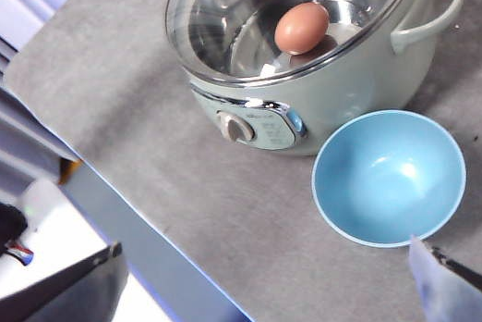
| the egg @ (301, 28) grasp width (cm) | 5.8 |
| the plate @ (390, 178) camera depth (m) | 0.388 |
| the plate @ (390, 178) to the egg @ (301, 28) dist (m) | 0.167 |
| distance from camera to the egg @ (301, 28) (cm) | 40.4 |
